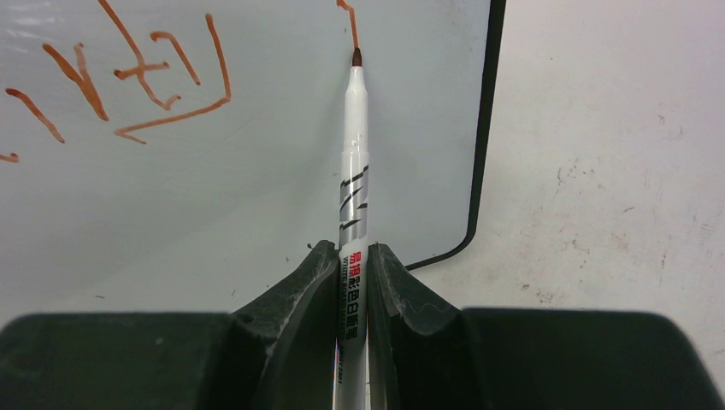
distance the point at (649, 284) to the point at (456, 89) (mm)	213
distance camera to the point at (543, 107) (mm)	287
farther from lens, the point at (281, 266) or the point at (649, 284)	point at (649, 284)
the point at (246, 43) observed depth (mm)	114
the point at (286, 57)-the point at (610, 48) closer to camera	point at (286, 57)
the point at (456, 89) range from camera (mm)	144
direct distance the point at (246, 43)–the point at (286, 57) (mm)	13
